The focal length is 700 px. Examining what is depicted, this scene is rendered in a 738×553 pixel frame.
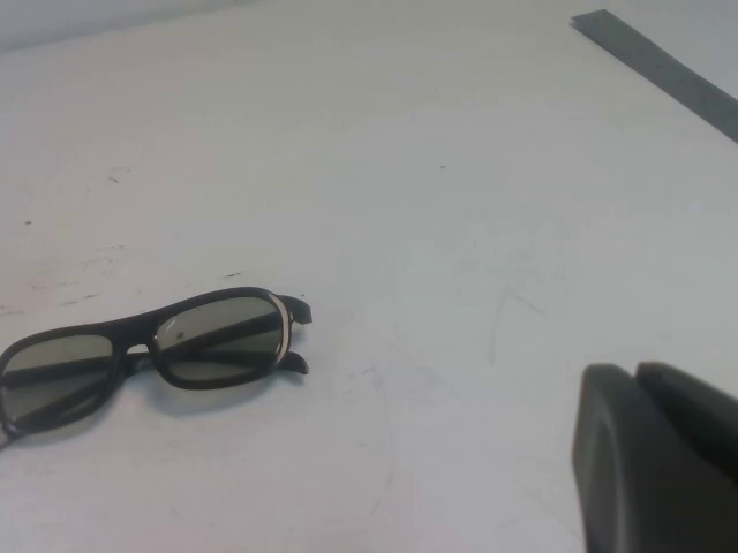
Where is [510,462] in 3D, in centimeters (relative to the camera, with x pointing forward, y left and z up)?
(30.2, -6.2, -7.4)

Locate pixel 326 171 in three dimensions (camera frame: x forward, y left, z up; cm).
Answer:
(48.9, 2.8, 8.4)

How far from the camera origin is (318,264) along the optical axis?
415 millimetres

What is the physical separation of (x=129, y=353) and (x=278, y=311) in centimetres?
8.5

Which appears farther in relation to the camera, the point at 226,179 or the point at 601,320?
the point at 226,179

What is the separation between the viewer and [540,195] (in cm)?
43.6

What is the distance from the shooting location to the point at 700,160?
439 millimetres

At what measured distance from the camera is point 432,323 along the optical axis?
36.8 centimetres

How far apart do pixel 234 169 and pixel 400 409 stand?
0.250 meters

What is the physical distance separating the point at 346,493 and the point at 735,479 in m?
0.234

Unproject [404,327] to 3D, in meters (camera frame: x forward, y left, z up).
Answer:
(0.369, -0.020, -0.019)

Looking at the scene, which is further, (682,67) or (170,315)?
(682,67)

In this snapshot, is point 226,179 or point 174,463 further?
point 226,179

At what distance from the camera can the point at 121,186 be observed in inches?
19.85

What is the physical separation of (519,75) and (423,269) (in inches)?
9.23

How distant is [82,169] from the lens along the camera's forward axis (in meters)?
0.527

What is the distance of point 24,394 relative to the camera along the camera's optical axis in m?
0.335

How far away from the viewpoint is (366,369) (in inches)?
13.80

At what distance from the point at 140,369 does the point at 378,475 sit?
14.1 centimetres

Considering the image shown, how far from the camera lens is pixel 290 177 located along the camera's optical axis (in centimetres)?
48.7

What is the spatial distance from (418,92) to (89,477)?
1.228 ft
